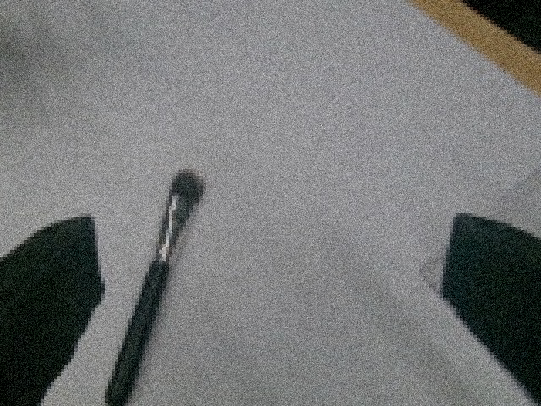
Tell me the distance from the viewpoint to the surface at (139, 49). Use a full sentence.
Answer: The surface at (139, 49) lies at roughly 12.4 inches from the camera.
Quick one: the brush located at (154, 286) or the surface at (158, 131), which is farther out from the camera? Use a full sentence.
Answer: Of the surface at (158, 131) and the brush located at (154, 286), the one farther from the camera is the surface at (158, 131).
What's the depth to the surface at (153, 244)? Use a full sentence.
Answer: Measured from the camera, the surface at (153, 244) is 8.7 inches away.
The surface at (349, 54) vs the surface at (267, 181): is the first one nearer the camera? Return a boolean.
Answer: false
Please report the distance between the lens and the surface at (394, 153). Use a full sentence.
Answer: The surface at (394, 153) appears at a camera distance of 11.5 inches.
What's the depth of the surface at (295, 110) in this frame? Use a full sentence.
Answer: In this image, the depth of the surface at (295, 110) is roughly 11.9 inches.
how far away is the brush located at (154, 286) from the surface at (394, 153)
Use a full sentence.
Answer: The distance from the surface at (394, 153) to the brush located at (154, 286) is 8.0 inches.
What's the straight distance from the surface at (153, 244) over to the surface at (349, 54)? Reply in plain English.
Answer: Straight-line distance, the surface at (153, 244) to the surface at (349, 54): 10.1 inches.
